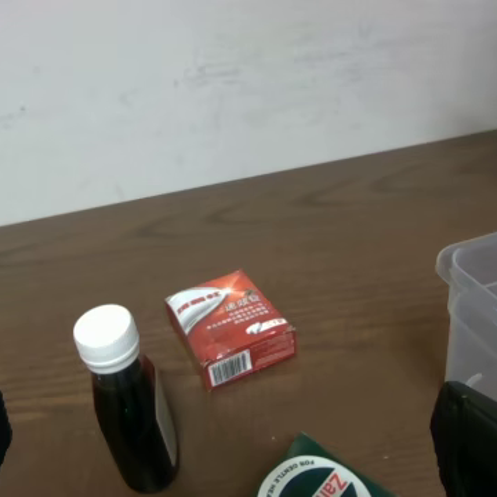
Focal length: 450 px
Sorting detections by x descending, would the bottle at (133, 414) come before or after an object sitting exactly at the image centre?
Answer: after
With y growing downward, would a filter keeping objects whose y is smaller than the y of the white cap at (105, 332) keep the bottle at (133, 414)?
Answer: no
